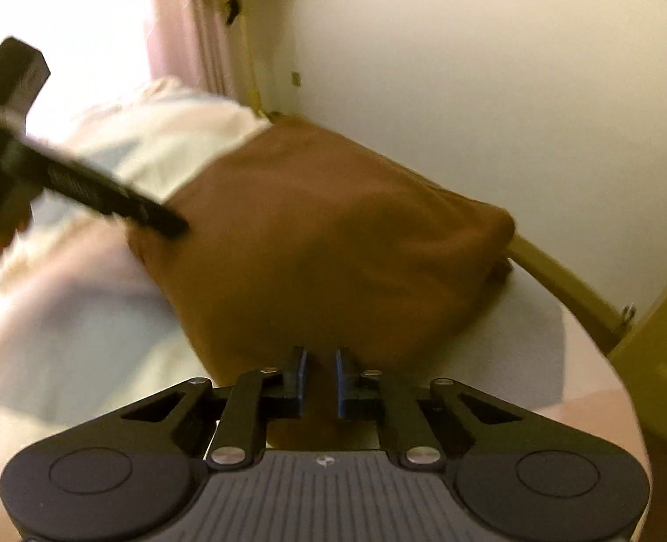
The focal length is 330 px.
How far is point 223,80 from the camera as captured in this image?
1569 mm

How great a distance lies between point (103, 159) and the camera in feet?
1.083

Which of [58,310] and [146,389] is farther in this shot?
[58,310]

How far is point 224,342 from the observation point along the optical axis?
13.8 centimetres

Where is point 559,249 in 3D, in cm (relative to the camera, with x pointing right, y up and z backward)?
(81.5, 8.7, -97.6)

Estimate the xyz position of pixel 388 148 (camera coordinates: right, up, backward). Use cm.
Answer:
(25.6, 57.5, -143.6)

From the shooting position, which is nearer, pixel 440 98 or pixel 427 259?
pixel 427 259

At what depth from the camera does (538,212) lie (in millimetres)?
989

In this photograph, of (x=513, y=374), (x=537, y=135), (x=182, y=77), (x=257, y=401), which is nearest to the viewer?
(x=257, y=401)

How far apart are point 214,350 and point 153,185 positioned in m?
0.258

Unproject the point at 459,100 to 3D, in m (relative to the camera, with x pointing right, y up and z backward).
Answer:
(0.455, 0.623, -1.009)

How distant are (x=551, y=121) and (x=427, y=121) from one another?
1.711 ft

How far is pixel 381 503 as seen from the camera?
0.043 metres

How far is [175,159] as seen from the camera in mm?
331

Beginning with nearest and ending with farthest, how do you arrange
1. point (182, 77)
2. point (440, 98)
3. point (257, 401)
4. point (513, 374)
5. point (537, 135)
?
point (257, 401), point (513, 374), point (537, 135), point (440, 98), point (182, 77)

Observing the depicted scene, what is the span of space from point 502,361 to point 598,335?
1087mm

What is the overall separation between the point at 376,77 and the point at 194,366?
1419 mm

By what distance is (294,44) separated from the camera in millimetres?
1468

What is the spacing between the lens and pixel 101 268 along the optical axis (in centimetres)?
24.1

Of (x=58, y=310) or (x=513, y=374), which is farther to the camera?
(x=58, y=310)

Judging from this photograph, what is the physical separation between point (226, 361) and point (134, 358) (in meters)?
0.096

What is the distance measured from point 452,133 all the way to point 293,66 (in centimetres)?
104.8

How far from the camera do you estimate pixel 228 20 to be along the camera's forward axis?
1.315 metres
